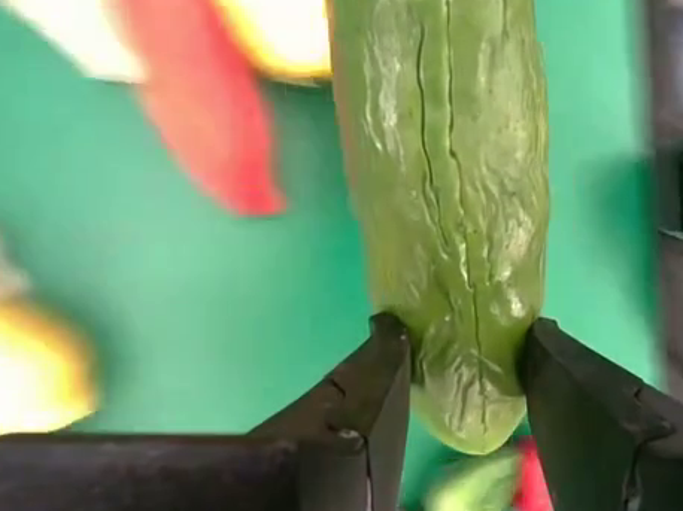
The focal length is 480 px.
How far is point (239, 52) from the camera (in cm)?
16.7
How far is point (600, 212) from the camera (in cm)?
23.4
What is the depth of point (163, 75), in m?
0.166
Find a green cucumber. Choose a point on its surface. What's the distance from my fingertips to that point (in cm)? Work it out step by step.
Where the fingertips would meet: at (454, 340), depth ≈ 11.0 cm
Green cucumber: at (443, 176), depth ≈ 9.2 cm
Ahead = object depth - fingertip depth = 9.2 - 11.0 = -1.8 cm
Right of the fingertips ≈ -0.4 cm
Down from the fingertips ≈ -3.4 cm
Distance = sqrt(ahead^2 + right^2 + down^2) = sqrt((-1.8)^2 + (-0.4)^2 + (-3.4)^2) = 3.9 cm
